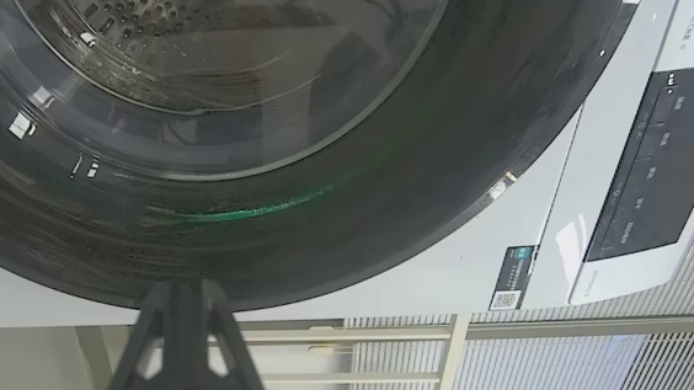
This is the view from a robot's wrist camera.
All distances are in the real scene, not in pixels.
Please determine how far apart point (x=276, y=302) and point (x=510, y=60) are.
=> 20.7cm
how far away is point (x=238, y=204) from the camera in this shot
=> 39.2cm
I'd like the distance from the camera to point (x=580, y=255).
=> 51.3cm
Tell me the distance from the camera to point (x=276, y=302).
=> 41.5cm
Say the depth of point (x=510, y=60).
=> 35.9cm
